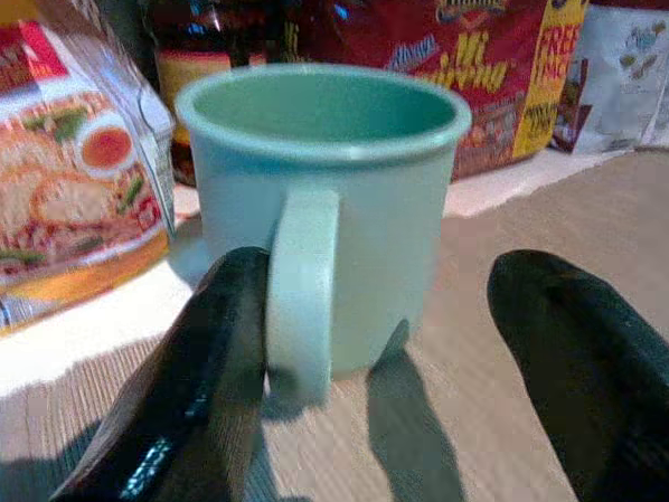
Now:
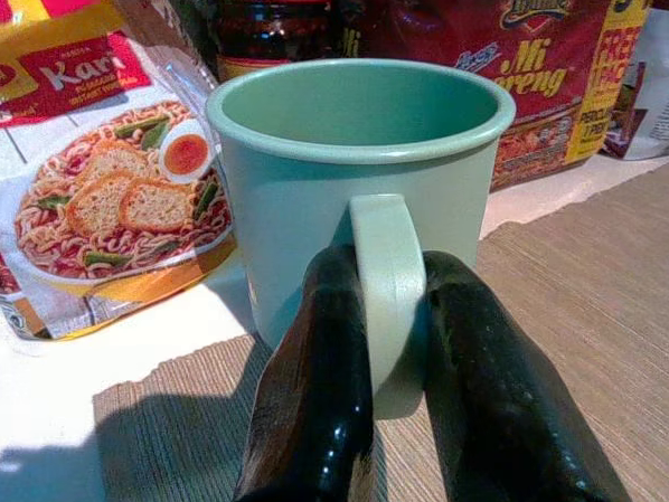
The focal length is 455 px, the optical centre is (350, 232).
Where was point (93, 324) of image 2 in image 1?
[7, 324]
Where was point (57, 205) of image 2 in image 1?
out of view
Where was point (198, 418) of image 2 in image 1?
hidden
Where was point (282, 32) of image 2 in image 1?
[217, 25]
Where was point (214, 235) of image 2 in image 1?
[141, 230]
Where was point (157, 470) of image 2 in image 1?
[58, 473]
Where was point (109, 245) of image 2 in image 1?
[20, 241]
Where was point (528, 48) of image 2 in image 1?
[466, 42]
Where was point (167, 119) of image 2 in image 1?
[84, 110]
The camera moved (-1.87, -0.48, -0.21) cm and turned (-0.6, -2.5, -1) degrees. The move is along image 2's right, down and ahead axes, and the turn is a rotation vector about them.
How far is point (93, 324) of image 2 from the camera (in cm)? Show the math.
Match in image 1: (7, 324)
Lens distortion: small
With the camera's turn undone = (7, 324) rotated by (0.6, 2.5, 1) degrees = (36, 311)
Parallax in x = 36 − 93 = -57 px
Pixels from centre = 36 − 350 = -314 px
Depth = (focal length × move right − pixels from centre × move ahead) ÷ parallax = (455 × (-1.87) − (-314) × (-0.21)) ÷ (-57) = (-850.85 − 65.94) ÷ (-57) = -916.79 ÷ (-57) = 16.1 cm
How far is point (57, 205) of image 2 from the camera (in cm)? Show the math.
Match in image 1: out of view, so can't triangulate
Depth by eye ≈ 14.2 cm
